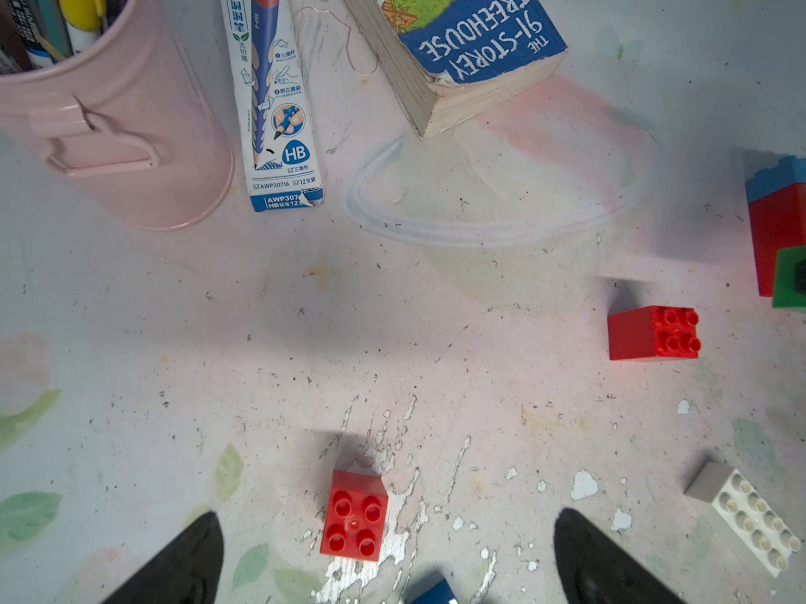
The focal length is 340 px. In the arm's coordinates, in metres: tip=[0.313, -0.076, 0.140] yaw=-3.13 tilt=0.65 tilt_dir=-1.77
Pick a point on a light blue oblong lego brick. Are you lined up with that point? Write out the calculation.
Light blue oblong lego brick: pixel (763, 185)
Going straight down, the gripper lands at: (357, 440)
Offset right in the picture ≈ 0.332 m
Offset up in the picture ≈ 0.185 m
Picture right, in the arm's axes = (cos(yaw), sin(yaw)) = (cos(-3.13), sin(-3.13)) = (-1.000, -0.012)
Picture up, in the arm's axes = (-sin(yaw), cos(yaw)) = (0.012, -1.000)
Move = offset right · picture right + offset up · picture up = 0.332 · (-1.000, -0.012) + 0.185 · (0.012, -1.000) = (-0.330, -0.189) m
Goal = tip + move = (0.313, -0.076) + (-0.330, -0.189) = (-0.017, -0.265) m
Distance to move = √((-0.330)² + (-0.189)²) = 0.380 m
Lined up (within 0.02 m)? 0.380 ≥ 0.02, so no
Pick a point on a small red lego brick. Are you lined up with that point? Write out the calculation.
Small red lego brick: pixel (783, 217)
Going straight down, the gripper lands at: (357, 440)
Offset right in the picture ≈ 0.332 m
Offset up in the picture ≈ 0.154 m
Picture right, in the arm's axes = (cos(yaw), sin(yaw)) = (cos(-3.13), sin(-3.13)) = (-1.000, -0.012)
Picture up, in the arm's axes = (-sin(yaw), cos(yaw)) = (0.012, -1.000)
Move = offset right · picture right + offset up · picture up = 0.332 · (-1.000, -0.012) + 0.154 · (0.012, -1.000) = (-0.330, -0.158) m
Goal = tip + move = (0.313, -0.076) + (-0.330, -0.158) = (-0.017, -0.234) m
Distance to move = √((-0.330)² + (-0.158)²) = 0.366 m
Lined up (within 0.02 m)? 0.366 ≥ 0.02, so no
